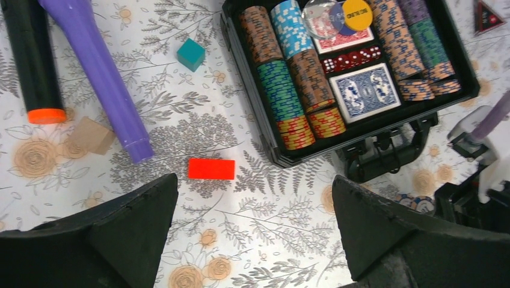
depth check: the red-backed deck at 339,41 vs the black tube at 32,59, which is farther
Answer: The red-backed deck.
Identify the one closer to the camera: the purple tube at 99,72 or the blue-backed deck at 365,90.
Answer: The purple tube.
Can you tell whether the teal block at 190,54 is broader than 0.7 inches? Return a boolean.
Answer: True
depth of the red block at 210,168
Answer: 12.1 inches.
